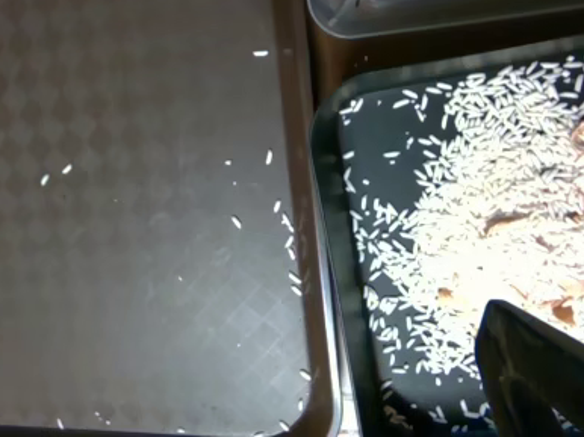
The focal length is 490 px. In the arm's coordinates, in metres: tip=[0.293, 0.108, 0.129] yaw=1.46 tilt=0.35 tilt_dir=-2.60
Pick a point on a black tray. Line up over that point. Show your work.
Black tray: pixel (335, 139)
Where the gripper would land: (293, 194)
Offset right in the picture ≈ 0.018 m
Offset up in the picture ≈ 0.026 m
Picture right, in the arm's axes = (cos(yaw), sin(yaw)) = (cos(1.46), sin(1.46)) = (0.111, 0.994)
Picture up, in the arm's axes = (-sin(yaw), cos(yaw)) = (-0.994, 0.111)
Move = offset right × picture right + offset up × picture up = 0.018 × (0.111, 0.994) + 0.026 × (-0.994, 0.111) = (-0.024, 0.021) m
New position = tip + move = (0.293, 0.108) + (-0.024, 0.021) = (0.269, 0.129) m
Distance to move = √((-0.024)² + 0.021²) = 0.032 m
Lined up already (within 0.02 m)? 0.032 ≥ 0.02, so no
